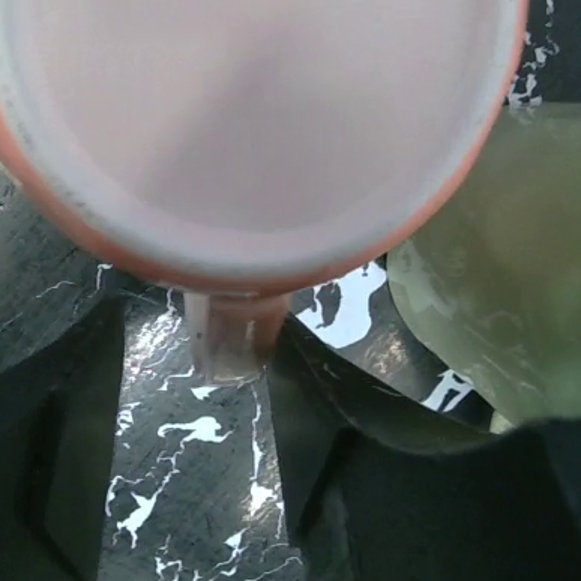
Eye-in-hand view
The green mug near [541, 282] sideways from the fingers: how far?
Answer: right by 70 millimeters
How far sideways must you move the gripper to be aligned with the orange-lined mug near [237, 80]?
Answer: right by 6 millimeters
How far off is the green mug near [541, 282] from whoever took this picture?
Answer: 118 millimeters
